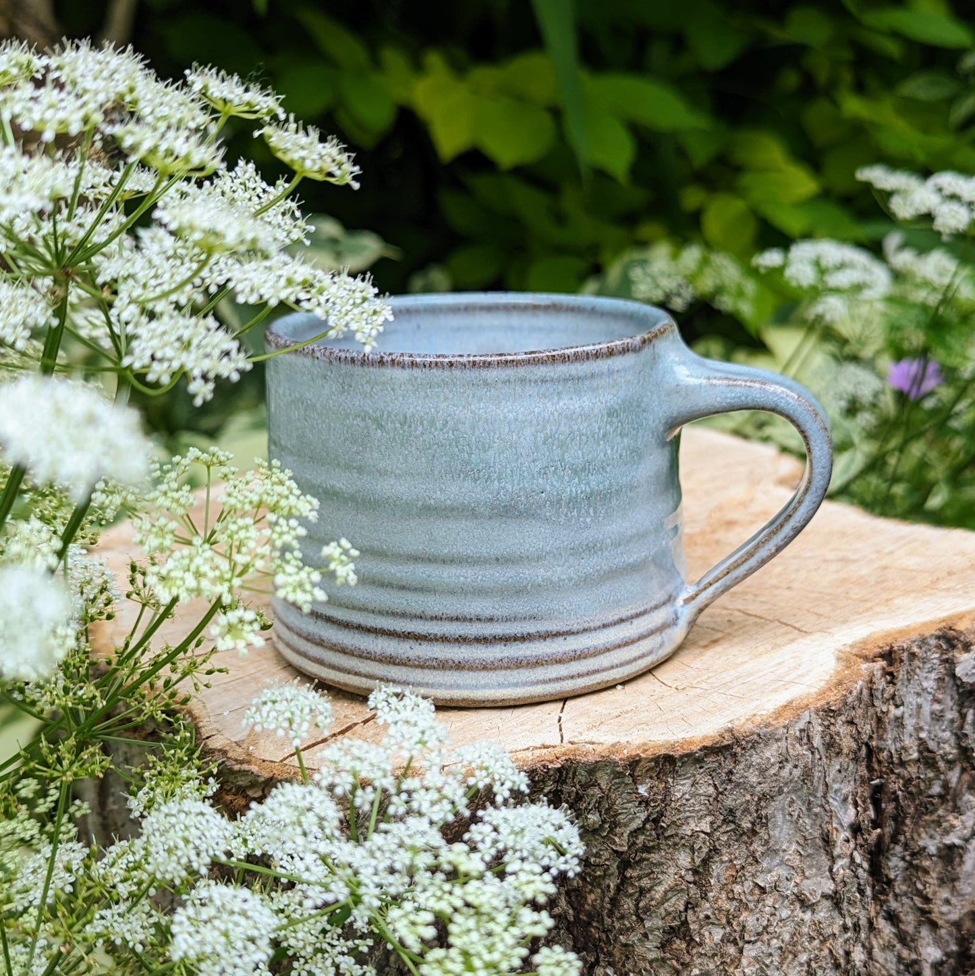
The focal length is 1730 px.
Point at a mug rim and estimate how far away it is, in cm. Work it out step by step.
Location: (487, 359)
Endpoints: (264, 341), (671, 321)
Size in pixels = sqrt((671 - 264)**2 + (341 - 321)**2) = 407 px
Real size ~ 9.0 cm
Distance from the camera = focal length * real size / size in pixels = 1730 * 9.0 / 407 = 38.3 cm
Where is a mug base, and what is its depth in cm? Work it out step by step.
Location: (480, 659)
Endpoints: (287, 659), (679, 644)
Size in pixels = sqrt((679 - 287)**2 + (659 - 644)**2) = 392 px
Real size ~ 8.7 cm
Distance from the camera = focal length * real size / size in pixels = 1730 * 8.7 / 392 = 38.4 cm
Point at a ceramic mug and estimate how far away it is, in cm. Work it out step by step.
Location: (509, 492)
Endpoints: (310, 527), (830, 445)
Size in pixels = sqrt((830 - 310)**2 + (527 - 445)**2) = 526 px
Real size ~ 11.5 cm
Distance from the camera = focal length * real size / size in pixels = 1730 * 11.5 / 526 = 37.8 cm
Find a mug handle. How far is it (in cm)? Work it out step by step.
Location: (774, 398)
Endpoints: (749, 367), (756, 568)
Size in pixels = sqrt((756 - 749)**2 + (568 - 367)**2) = 201 px
Real size ~ 4.6 cm
Distance from the camera = focal length * real size / size in pixels = 1730 * 4.6 / 201 = 39.6 cm
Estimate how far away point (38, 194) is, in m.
0.30
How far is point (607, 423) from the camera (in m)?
0.38
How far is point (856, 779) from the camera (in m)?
0.40
